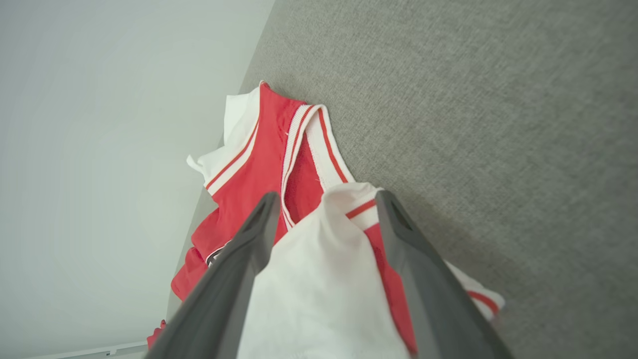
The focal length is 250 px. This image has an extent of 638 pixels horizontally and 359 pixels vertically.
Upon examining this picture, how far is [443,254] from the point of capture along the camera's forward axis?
103 mm

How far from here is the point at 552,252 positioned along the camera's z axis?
0.080 metres

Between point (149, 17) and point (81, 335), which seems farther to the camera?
point (81, 335)

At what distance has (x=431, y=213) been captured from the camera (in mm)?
109

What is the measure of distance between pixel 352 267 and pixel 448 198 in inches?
2.01

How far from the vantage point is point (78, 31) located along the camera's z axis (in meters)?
0.369

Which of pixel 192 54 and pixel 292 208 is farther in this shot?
pixel 192 54

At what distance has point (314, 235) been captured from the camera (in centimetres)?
11.4

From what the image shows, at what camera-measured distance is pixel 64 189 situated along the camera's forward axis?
0.476 metres

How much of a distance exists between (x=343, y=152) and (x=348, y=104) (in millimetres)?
30

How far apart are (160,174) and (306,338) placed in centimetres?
56.8

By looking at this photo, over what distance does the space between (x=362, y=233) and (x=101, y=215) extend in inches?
26.42

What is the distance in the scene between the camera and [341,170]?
0.481 feet

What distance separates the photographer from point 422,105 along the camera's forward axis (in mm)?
117

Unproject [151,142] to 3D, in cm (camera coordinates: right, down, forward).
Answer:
(-35.7, -7.4, 51.5)

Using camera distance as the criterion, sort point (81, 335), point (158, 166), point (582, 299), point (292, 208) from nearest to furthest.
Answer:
point (582, 299) < point (292, 208) < point (158, 166) < point (81, 335)

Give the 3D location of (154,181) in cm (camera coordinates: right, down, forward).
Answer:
(-37.7, 0.8, 55.3)

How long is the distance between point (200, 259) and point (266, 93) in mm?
212

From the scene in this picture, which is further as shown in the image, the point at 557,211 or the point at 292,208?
the point at 292,208

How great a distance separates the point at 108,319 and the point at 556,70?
3.461ft

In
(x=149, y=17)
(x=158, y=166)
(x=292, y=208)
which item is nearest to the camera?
(x=292, y=208)

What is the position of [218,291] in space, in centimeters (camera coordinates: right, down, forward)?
(-2.7, 3.0, 6.5)

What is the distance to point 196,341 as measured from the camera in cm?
5.5
